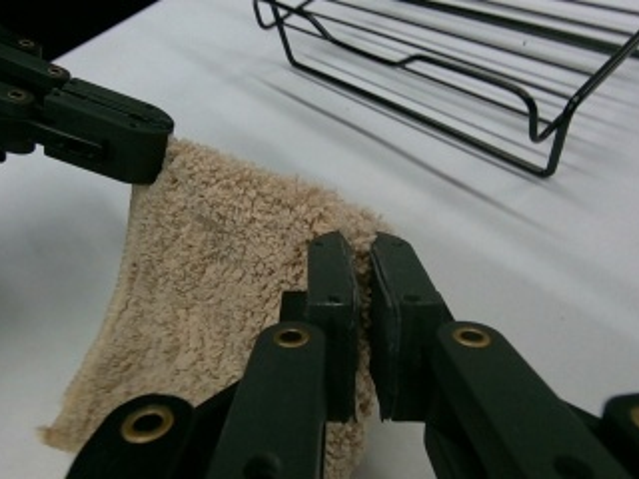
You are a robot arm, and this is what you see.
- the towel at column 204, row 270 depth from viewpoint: 151 mm
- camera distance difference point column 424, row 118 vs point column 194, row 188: 89 mm
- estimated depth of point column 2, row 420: 192 mm
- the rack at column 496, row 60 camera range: 267 mm
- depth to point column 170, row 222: 162 mm
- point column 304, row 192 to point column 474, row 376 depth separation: 67 mm
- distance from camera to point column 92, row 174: 289 mm
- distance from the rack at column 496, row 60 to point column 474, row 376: 259 mm
